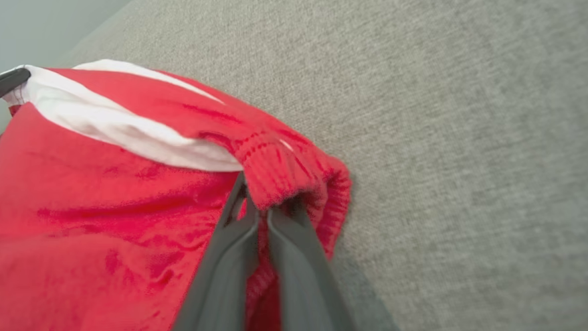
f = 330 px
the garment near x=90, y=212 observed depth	13.2 cm
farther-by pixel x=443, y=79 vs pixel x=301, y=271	3.3 cm
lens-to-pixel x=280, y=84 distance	13.1 cm
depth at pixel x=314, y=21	13.7 cm
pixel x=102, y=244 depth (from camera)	12.1 cm
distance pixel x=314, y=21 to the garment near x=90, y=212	12.4 cm
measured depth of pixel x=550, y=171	8.3 cm
